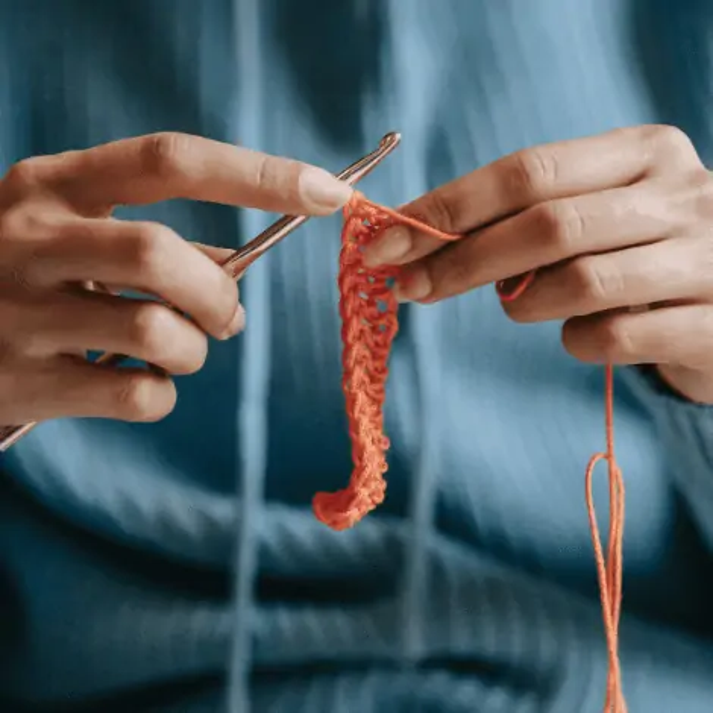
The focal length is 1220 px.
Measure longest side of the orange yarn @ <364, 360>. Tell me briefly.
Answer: The maximum extent of the orange yarn @ <364, 360> is roughly 8.0 cm.
